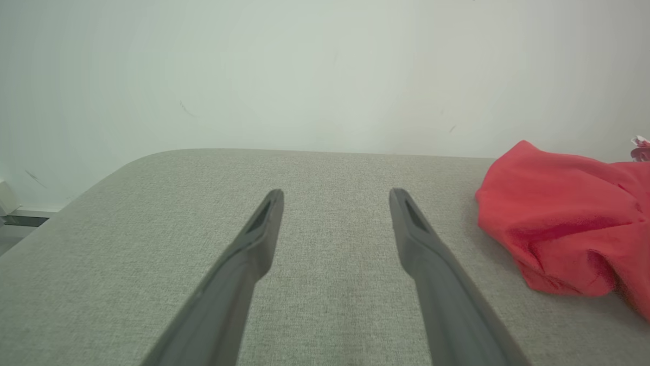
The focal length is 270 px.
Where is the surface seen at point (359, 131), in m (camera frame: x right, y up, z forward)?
(0.077, 0.113, 0.584)

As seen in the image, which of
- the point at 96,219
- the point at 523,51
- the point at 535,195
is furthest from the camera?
the point at 523,51

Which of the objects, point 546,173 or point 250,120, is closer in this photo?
point 546,173

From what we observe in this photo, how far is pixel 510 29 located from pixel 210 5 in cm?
55.6

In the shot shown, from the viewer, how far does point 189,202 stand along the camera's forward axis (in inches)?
11.95

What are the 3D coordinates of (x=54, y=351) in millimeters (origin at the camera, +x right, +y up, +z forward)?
(-183, -114, 168)

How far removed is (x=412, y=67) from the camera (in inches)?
20.42

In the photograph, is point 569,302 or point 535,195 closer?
point 569,302

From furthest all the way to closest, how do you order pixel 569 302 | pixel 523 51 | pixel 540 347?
pixel 523 51 → pixel 569 302 → pixel 540 347

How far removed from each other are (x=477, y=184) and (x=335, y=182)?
0.618ft

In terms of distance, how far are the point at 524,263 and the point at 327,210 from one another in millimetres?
182

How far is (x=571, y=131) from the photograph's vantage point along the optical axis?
1.861ft

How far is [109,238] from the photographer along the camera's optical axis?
0.845 ft

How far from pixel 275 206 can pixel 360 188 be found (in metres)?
0.231

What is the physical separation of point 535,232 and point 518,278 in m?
0.042

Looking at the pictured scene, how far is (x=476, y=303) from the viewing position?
60mm

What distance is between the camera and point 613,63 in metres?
0.498

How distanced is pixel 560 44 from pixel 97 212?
80.4 cm

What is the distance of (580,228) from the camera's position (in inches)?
7.30

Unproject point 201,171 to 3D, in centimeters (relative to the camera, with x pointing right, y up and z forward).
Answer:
(-17.0, 1.5, 36.8)

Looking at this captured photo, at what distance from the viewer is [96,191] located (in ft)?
1.123

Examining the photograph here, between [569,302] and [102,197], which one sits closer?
[569,302]

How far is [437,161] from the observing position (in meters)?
0.409
